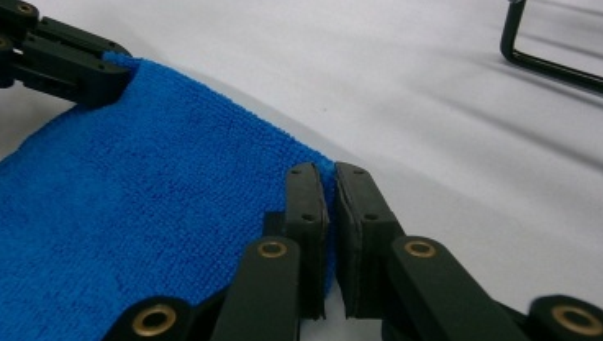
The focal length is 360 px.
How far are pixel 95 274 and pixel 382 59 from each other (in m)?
0.132

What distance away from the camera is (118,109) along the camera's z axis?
16.0 centimetres

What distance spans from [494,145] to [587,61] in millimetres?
45

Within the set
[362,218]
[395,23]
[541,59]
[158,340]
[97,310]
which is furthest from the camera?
[395,23]

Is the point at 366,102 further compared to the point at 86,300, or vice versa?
the point at 366,102

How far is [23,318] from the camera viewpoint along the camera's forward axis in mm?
105

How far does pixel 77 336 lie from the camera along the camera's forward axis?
9.9cm

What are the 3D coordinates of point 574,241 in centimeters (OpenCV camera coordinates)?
(7.6, 2.0, 10.0)

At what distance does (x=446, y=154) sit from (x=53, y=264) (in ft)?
0.459

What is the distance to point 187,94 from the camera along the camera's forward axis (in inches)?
5.84

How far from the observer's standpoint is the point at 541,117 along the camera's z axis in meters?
0.119

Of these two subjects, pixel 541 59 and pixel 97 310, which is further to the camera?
pixel 541 59

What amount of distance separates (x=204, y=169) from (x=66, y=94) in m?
0.084

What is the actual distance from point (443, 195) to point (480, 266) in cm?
2.4

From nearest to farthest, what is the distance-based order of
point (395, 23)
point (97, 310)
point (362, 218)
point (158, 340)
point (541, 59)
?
point (158, 340)
point (362, 218)
point (97, 310)
point (541, 59)
point (395, 23)

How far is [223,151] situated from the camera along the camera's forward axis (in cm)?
12.7

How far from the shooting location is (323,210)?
0.082 meters

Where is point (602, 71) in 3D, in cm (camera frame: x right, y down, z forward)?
(10.0, -3.3, 12.0)

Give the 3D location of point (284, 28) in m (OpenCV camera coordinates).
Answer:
(-0.008, -0.069, 0.173)

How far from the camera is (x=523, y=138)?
0.385ft

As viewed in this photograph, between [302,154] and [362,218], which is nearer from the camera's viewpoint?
[362,218]

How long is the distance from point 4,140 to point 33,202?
0.073 meters

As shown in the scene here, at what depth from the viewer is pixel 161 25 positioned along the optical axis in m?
0.202
